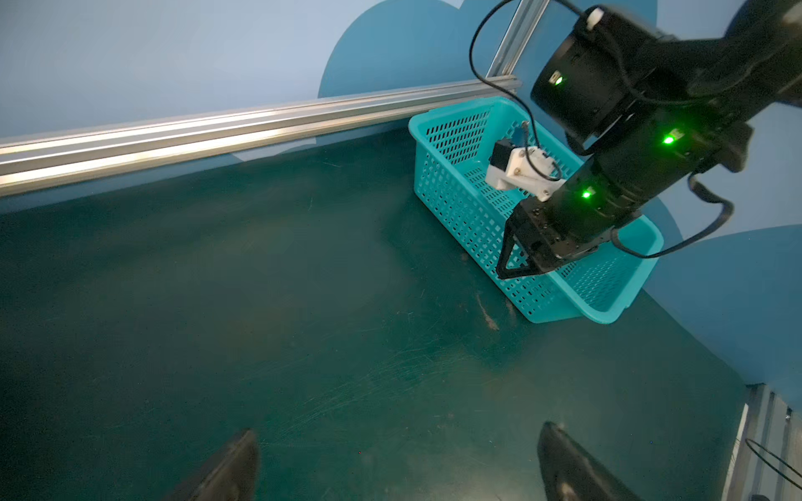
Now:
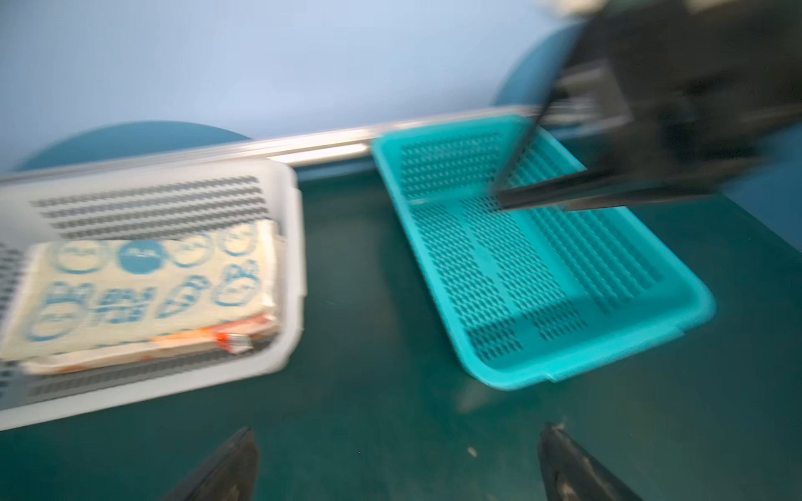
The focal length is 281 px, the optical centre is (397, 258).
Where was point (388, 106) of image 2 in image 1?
[164, 100]
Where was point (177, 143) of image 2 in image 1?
out of view
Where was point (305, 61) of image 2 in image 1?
out of view
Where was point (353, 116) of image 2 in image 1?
[96, 117]
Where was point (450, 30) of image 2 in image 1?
out of view
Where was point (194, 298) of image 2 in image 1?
out of view
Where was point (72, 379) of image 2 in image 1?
out of view
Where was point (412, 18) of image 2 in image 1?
out of view
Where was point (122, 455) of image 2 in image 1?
out of view
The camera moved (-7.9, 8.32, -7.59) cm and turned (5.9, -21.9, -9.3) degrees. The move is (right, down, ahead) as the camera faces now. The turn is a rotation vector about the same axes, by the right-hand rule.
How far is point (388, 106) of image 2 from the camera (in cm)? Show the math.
Match in image 1: (164, 100)
Lens distortion: small, but non-square pixels can throw off triangulation
Depth ≈ 46.8 cm
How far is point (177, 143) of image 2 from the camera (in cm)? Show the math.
Match in image 1: out of view, so can't triangulate
Depth ≈ 42.1 cm
